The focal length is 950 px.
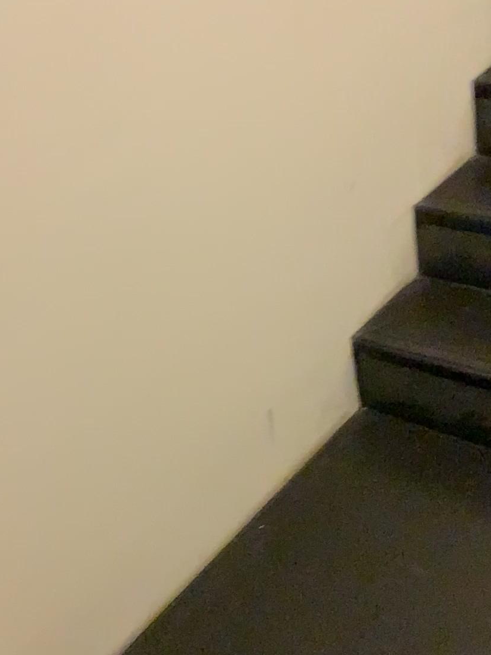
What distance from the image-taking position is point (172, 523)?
1.63 meters

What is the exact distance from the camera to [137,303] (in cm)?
144

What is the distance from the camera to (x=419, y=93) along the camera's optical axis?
6.36 ft

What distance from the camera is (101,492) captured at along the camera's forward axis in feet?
4.83

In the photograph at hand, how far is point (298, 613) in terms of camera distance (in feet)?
5.29

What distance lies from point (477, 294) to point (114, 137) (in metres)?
0.97

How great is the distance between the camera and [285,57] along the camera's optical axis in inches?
62.0

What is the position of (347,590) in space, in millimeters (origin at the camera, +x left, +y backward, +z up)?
(-174, -1633, -448)

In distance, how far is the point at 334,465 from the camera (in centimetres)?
190

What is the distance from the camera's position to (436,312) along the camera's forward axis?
1.98 meters

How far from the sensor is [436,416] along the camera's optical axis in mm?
1902

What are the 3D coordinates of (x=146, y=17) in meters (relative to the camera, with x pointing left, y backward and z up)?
(0.14, -1.31, 0.43)

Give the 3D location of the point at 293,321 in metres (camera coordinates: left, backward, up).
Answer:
(-0.09, -1.77, 0.01)

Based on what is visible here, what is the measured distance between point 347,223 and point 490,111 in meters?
0.52
